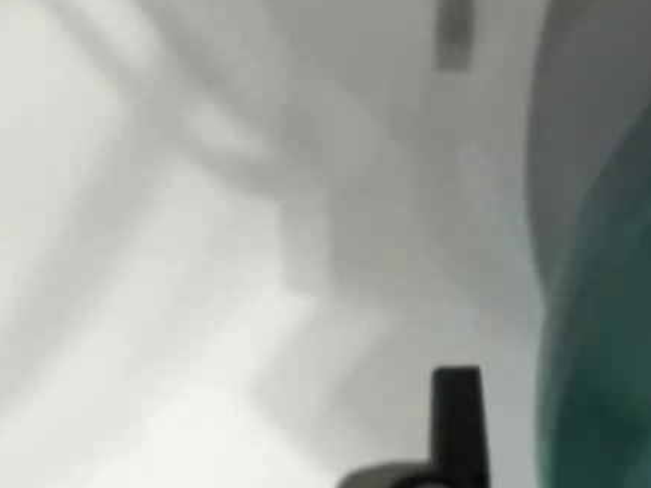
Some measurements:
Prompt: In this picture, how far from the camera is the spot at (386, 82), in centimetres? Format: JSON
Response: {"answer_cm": 24.7}

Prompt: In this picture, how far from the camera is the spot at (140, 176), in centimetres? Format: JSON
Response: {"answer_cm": 25.4}

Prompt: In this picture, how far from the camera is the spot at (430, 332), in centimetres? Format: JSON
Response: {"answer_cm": 26.9}

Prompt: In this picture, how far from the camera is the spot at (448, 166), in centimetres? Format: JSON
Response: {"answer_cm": 25.4}

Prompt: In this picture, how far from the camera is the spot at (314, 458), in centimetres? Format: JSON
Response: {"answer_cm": 28.2}

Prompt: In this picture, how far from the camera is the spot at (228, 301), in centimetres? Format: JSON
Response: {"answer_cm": 26.6}

